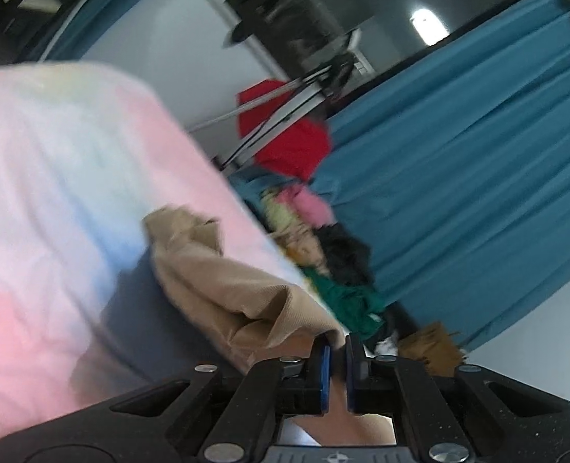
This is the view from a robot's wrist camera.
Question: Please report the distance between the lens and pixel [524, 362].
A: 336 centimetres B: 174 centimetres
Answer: B

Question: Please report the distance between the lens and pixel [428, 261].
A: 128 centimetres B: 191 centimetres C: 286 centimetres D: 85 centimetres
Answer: B

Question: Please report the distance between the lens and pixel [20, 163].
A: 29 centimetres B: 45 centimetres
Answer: A

